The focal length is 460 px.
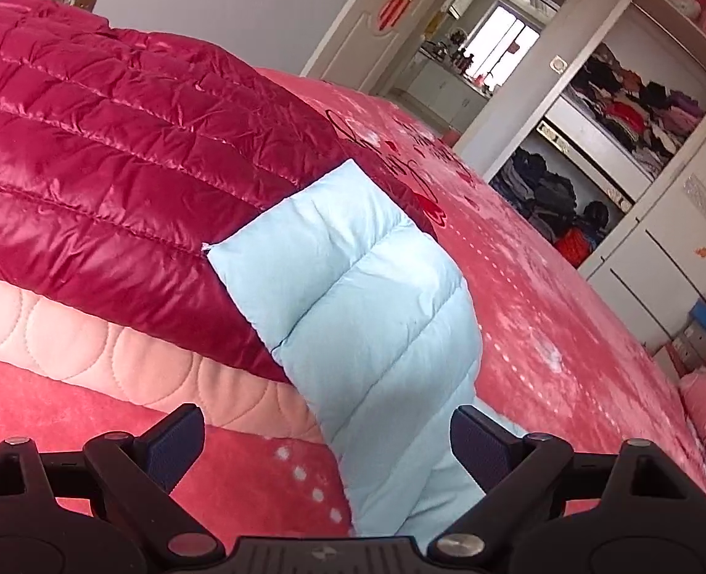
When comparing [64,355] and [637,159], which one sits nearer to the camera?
[64,355]

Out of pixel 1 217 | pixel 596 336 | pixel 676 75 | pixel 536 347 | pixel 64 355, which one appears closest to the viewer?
pixel 1 217

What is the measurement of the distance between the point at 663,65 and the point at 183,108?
286.9cm

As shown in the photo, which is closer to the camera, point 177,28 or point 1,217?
point 1,217

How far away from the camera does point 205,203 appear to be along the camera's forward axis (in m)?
0.188

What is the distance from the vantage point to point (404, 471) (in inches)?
8.38

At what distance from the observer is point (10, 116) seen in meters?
0.146

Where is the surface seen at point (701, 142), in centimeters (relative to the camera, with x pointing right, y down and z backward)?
(177.6, -74.6, -174.0)

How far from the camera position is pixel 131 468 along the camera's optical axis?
0.253 feet

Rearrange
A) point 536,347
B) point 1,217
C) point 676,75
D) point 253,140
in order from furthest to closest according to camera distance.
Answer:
1. point 676,75
2. point 536,347
3. point 253,140
4. point 1,217

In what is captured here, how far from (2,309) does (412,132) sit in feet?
3.982

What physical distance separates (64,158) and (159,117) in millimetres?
61

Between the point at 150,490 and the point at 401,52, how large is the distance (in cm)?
316.0

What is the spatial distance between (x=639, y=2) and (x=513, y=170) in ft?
4.309

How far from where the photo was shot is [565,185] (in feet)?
7.519

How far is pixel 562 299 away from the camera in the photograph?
3.029 feet

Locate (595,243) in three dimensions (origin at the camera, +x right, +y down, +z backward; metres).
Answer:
(1.289, -0.236, -2.189)

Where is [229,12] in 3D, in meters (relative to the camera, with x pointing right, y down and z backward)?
(-0.480, -1.109, -1.558)

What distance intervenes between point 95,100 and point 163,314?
0.107m

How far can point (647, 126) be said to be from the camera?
1.960m

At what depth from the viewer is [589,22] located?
189.3cm

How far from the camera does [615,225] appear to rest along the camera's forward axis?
2098mm

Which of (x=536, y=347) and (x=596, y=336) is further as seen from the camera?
(x=596, y=336)
